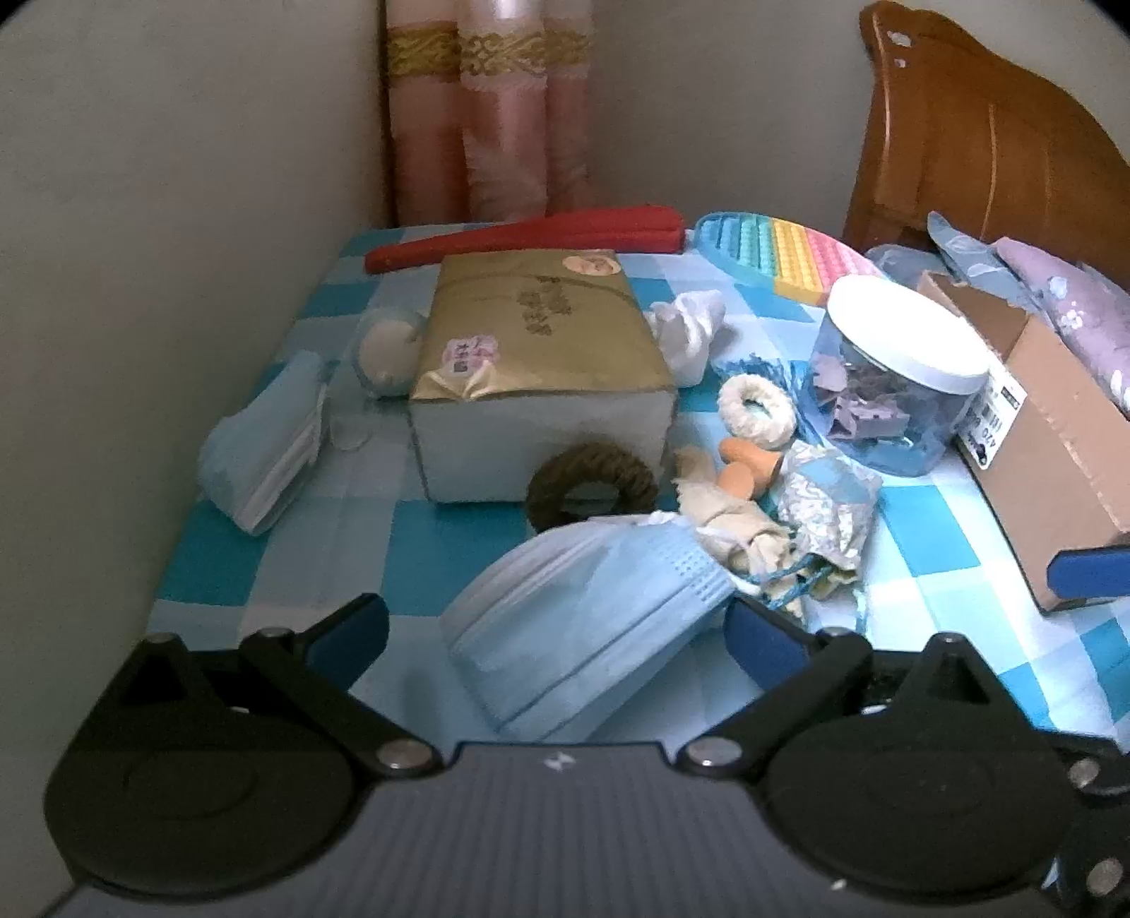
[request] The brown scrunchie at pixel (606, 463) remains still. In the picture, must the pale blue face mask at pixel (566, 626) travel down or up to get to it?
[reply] up
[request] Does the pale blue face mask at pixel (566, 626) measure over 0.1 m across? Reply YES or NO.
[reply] NO
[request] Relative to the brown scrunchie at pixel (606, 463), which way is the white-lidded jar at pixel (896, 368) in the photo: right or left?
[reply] right
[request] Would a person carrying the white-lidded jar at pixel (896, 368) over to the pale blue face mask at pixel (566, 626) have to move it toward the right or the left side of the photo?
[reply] left
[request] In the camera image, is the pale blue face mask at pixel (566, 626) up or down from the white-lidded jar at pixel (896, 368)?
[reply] down
